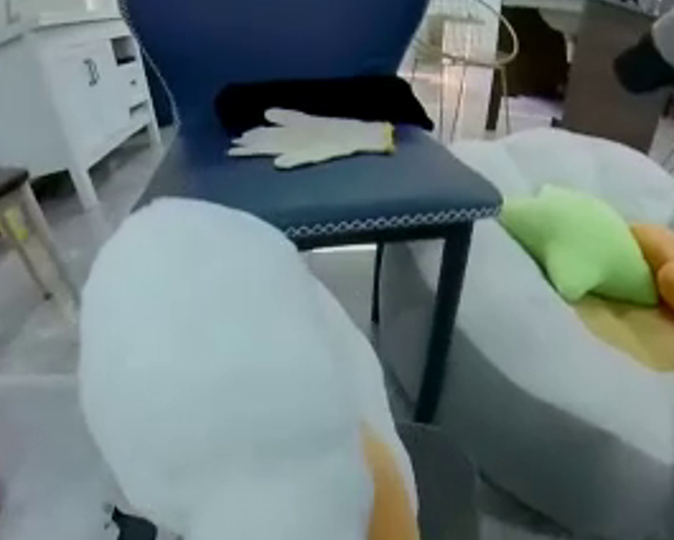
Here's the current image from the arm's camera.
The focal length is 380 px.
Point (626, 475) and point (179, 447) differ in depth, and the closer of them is point (179, 447).
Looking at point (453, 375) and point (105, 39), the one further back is point (105, 39).
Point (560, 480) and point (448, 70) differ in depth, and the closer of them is point (560, 480).
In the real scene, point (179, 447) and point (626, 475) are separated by 54.3 centimetres, point to point.
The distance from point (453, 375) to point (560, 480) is 20.1 centimetres.
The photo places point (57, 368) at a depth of 73.5 centimetres.
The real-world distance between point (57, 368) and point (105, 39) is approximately 163.2 centimetres.
